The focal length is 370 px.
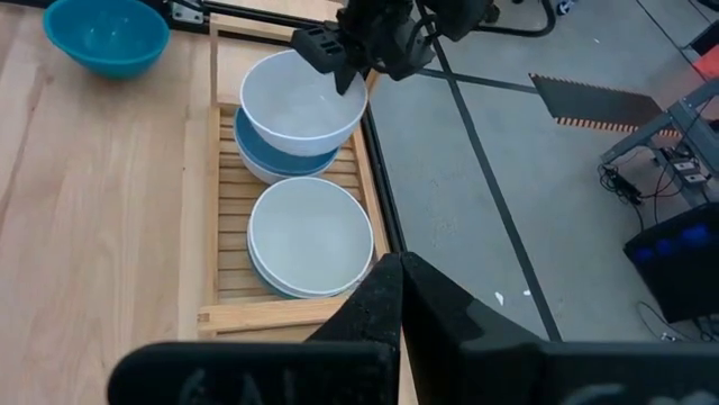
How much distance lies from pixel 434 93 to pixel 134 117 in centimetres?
190.6

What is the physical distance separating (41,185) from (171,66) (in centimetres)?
27.3

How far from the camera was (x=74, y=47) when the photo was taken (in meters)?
0.525

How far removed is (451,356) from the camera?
2.39 inches

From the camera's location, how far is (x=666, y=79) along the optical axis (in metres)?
3.437

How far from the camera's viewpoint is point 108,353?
391mm

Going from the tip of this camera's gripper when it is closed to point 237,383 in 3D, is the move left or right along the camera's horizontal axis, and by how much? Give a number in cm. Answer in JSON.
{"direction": "left", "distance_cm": 2.3}

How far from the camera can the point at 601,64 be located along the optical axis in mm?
3153

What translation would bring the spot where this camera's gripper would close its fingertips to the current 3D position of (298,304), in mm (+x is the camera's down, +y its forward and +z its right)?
(69, 209, -66)

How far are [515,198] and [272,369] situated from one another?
82.93 inches

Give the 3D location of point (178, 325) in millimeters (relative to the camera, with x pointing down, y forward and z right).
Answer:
(144, 426, -217)

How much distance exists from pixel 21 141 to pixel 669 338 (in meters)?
2.533

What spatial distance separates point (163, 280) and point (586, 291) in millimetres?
1959

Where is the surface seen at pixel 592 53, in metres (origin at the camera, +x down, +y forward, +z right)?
(-1.350, 3.213, 2.070)

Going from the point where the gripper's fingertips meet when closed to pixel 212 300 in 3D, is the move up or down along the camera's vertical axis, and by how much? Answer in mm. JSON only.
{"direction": "down", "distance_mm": 99}

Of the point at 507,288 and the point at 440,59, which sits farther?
the point at 440,59

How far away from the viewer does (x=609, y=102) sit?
2834 mm

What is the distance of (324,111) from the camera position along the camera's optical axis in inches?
20.07

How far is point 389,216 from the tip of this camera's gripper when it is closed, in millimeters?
475

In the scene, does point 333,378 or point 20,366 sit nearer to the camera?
point 333,378

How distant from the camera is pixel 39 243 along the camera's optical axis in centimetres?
42.1

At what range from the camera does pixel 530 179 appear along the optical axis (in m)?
2.086

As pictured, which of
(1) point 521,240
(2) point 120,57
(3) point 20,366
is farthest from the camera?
(1) point 521,240

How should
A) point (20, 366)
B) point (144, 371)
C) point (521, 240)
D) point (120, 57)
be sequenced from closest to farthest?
point (144, 371) → point (20, 366) → point (120, 57) → point (521, 240)

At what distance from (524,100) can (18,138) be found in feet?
8.562

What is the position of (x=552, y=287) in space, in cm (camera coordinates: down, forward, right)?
(40.1, 174.0, 92.1)

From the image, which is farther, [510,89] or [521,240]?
[510,89]
